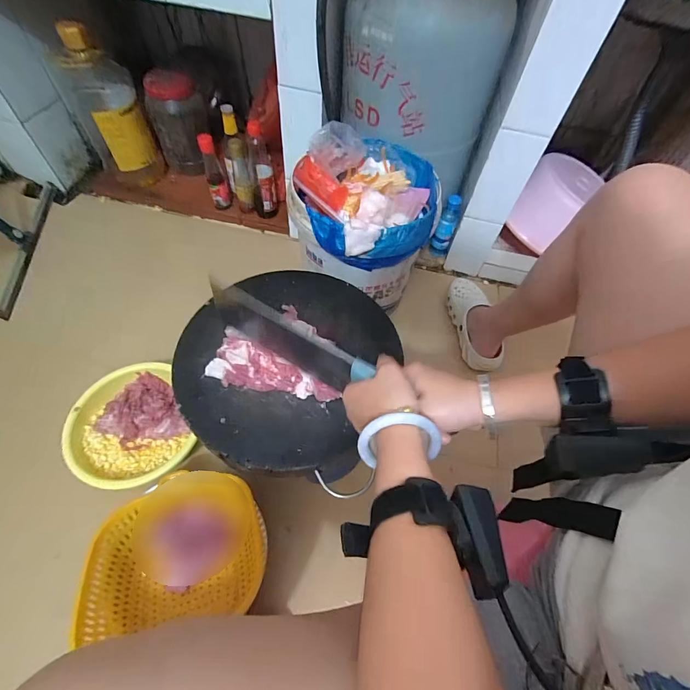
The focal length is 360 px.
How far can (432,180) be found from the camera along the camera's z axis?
67.1cm

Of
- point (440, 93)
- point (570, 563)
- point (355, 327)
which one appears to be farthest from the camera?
point (440, 93)

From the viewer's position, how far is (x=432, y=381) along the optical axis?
0.339 metres

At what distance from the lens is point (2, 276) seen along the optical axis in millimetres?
866

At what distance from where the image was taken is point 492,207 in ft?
2.670

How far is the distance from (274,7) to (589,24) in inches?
19.96

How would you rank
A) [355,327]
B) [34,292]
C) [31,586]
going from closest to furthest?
[355,327], [31,586], [34,292]

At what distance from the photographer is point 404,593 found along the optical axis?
0.204 m

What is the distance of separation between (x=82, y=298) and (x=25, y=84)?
0.568 metres

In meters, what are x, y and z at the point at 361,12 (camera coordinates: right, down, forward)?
(0.030, -0.589, 0.634)

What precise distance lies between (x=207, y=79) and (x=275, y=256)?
71.9cm

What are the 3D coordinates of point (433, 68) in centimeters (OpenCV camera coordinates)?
(15.7, -49.0, 63.4)

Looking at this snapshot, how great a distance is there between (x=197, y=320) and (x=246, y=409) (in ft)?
0.540

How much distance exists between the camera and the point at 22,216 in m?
1.014

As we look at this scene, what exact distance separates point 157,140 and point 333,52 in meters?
0.598

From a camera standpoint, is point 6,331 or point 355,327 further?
point 6,331

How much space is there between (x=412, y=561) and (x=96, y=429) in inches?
25.50

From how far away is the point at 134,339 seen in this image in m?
0.973

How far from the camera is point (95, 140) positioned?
96.8 centimetres

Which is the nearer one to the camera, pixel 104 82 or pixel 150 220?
pixel 104 82

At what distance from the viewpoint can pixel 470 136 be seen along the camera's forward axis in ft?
2.549

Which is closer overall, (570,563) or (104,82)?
(570,563)

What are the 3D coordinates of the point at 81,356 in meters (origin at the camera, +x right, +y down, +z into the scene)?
(-0.674, 0.029, 0.918)
